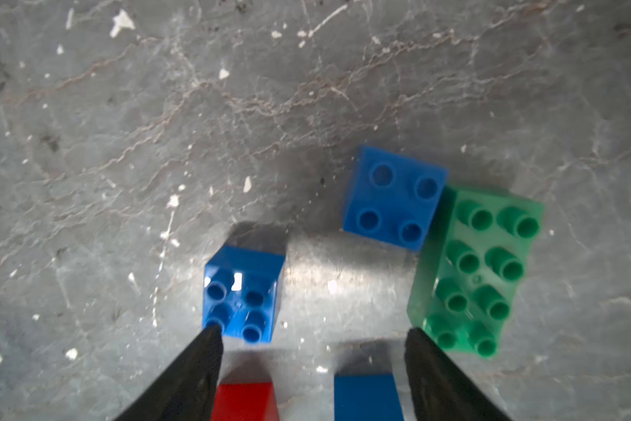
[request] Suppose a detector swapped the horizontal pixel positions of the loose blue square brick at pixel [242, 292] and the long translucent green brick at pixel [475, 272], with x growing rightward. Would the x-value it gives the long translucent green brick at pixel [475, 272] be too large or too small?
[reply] Too small.
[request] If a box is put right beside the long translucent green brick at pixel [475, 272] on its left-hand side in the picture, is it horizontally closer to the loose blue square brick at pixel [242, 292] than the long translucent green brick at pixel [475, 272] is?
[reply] Yes.
